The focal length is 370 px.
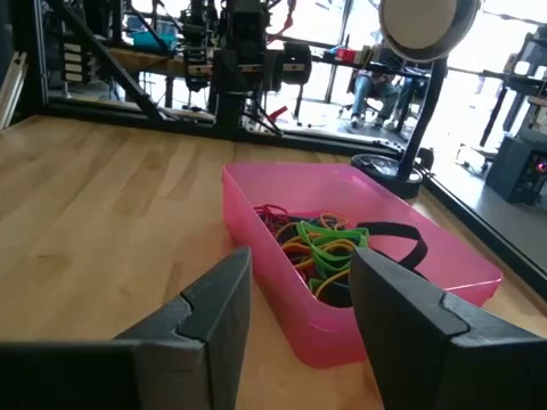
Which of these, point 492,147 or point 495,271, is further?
point 492,147

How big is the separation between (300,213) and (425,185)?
0.959 feet

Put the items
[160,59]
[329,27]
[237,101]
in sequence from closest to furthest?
1. [237,101]
2. [160,59]
3. [329,27]

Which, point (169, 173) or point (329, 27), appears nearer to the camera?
point (169, 173)

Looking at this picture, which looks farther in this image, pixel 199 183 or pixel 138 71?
pixel 138 71

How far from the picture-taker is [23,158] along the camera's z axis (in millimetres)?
510

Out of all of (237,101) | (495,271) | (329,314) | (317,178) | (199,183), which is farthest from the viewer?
(237,101)

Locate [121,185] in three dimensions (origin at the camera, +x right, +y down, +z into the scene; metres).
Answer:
(-0.201, -0.026, 0.489)

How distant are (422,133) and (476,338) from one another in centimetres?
61.2

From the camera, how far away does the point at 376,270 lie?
89 mm

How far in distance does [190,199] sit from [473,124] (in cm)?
422.8

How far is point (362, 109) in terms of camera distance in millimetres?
4692

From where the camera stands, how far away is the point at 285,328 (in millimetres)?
302

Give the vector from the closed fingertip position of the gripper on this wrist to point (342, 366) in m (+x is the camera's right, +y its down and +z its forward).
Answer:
(0.042, 0.105, 0.175)

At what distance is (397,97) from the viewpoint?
4.60 meters

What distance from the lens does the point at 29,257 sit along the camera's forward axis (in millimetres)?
332

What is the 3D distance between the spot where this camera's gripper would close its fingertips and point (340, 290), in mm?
222

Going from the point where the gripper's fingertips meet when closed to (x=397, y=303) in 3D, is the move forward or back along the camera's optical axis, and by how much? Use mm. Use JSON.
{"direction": "back", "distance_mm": 32}

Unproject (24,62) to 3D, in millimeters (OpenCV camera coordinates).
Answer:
(-431, -247, 635)

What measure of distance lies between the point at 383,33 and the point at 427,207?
272mm

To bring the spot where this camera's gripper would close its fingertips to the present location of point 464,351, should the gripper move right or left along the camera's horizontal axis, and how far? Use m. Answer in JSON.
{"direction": "right", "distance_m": 0.019}

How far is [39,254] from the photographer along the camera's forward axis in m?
0.34

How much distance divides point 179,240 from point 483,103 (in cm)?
429.9

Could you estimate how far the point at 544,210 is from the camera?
3.22 m

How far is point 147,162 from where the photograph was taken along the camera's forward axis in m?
0.57

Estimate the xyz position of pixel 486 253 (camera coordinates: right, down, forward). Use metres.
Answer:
(0.282, 0.064, 0.490)

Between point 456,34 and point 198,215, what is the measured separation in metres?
0.38
